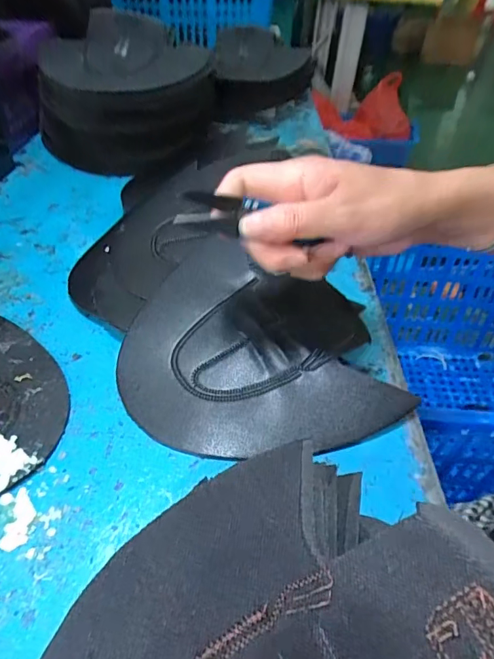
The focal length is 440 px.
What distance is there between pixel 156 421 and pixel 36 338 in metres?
0.118

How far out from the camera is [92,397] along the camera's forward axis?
28.4 centimetres

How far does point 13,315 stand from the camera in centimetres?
33.7

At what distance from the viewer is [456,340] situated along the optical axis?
0.913 metres

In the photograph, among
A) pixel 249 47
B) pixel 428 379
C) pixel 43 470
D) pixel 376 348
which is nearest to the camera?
pixel 43 470

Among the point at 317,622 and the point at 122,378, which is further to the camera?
the point at 122,378

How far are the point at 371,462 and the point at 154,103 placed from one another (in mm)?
449

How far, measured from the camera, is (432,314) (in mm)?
879

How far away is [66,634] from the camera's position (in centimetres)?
14.9

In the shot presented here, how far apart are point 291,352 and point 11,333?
0.200 metres

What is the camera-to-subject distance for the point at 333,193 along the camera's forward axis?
249 mm

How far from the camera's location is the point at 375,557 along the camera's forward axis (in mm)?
161

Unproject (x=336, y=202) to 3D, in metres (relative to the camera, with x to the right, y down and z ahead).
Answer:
(0.050, -0.070, 0.246)

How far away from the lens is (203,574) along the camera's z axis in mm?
163

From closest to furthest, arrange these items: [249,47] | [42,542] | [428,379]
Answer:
[42,542]
[249,47]
[428,379]

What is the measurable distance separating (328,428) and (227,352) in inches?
3.20

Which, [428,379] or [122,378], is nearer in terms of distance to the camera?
[122,378]

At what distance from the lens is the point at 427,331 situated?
90.6cm

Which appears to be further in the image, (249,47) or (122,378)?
(249,47)

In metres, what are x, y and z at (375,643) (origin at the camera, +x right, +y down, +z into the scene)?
(0.042, 0.102, 0.144)

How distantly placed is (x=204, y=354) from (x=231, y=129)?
0.438 metres

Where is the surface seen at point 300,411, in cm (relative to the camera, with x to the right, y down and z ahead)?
(3.3, 5.1, 27.5)

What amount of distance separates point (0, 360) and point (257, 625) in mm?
240
